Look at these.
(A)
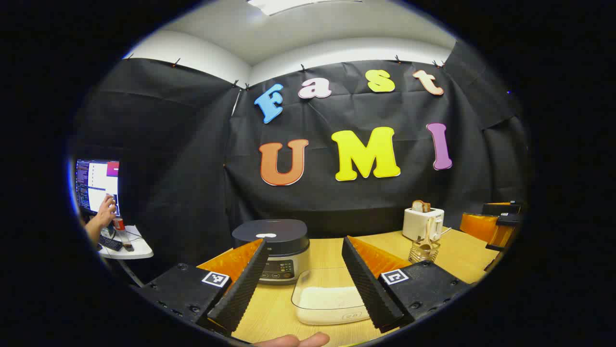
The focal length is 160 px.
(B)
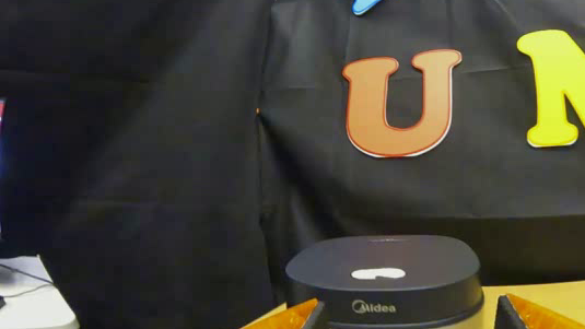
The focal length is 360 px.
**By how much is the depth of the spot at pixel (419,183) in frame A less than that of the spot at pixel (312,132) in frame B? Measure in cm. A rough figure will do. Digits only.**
28

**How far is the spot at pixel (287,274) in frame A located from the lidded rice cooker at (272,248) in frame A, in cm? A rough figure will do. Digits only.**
9

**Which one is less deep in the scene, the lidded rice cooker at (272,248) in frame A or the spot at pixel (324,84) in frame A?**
lidded rice cooker at (272,248) in frame A

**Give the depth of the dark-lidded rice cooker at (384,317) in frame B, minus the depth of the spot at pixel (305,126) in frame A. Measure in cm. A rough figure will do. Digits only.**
-59

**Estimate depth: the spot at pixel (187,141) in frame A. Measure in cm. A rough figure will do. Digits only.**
71

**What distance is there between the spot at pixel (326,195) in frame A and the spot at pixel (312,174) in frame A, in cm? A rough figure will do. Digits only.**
14

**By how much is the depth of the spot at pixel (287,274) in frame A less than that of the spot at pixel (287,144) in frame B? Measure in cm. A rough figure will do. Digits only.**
64

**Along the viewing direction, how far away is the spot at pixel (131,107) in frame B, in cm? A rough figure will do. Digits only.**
83

